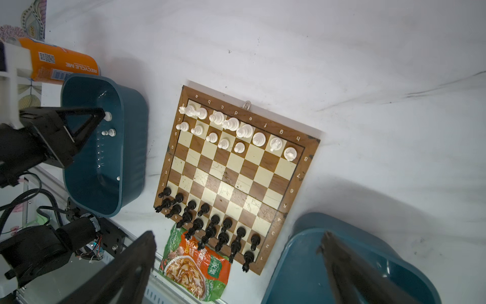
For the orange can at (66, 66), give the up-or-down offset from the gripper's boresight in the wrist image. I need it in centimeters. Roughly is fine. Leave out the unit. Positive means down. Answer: -7
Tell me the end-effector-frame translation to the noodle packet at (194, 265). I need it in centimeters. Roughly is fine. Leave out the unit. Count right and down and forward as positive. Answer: [-9, 27, 14]
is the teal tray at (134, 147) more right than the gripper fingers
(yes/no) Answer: No.
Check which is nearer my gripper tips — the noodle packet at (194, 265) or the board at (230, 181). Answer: board
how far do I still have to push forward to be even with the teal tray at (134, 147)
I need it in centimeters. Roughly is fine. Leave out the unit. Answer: 22
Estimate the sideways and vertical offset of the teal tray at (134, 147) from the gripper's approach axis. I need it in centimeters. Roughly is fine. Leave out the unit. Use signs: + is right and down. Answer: [-19, 6]
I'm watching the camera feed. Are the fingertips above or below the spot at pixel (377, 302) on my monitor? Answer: Above.
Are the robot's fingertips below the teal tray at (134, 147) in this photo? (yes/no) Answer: Yes.
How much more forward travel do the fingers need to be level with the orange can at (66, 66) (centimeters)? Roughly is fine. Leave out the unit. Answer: 28
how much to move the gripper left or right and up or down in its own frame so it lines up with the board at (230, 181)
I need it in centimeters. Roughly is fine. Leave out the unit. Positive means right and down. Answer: [-1, 10]
